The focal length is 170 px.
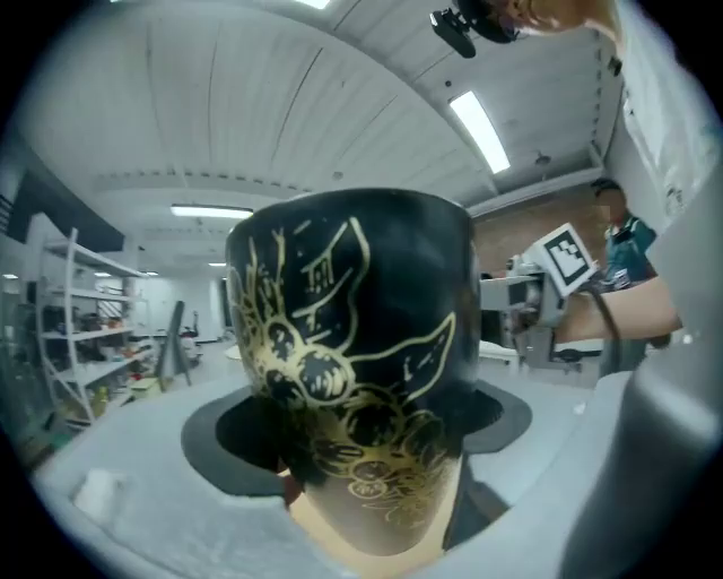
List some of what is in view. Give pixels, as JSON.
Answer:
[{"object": "bottle", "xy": [357, 373]}]

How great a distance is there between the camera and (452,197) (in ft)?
8.318
